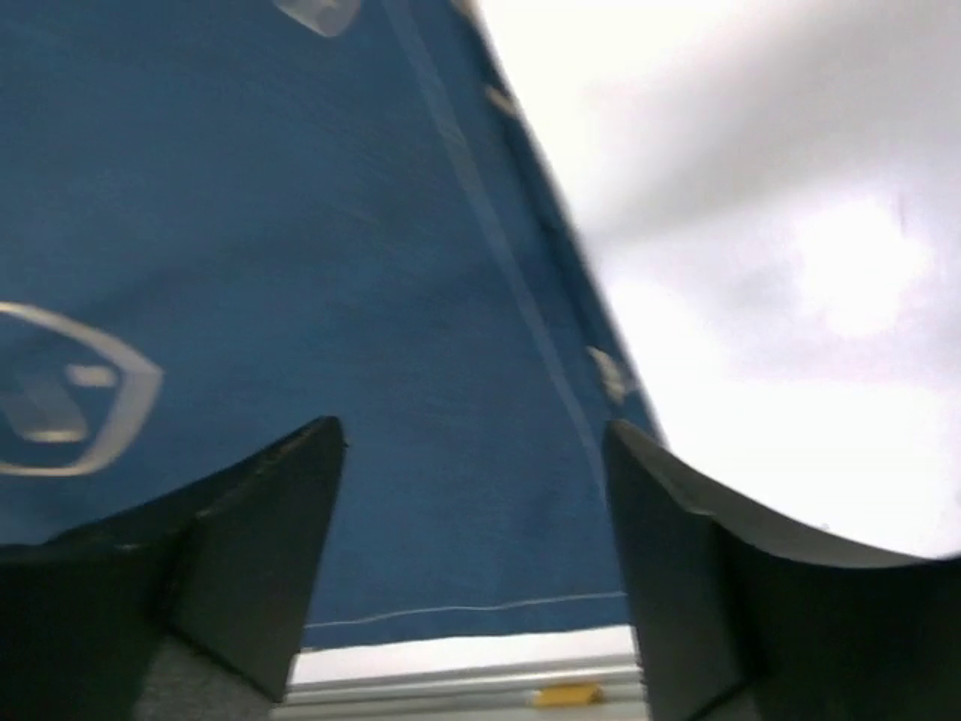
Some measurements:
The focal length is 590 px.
end effector lateral offset to the blue cloth at pixel (295, 217)	0.069 m to the left
remaining end effector advance to the blue cloth at pixel (295, 217)	0.099 m
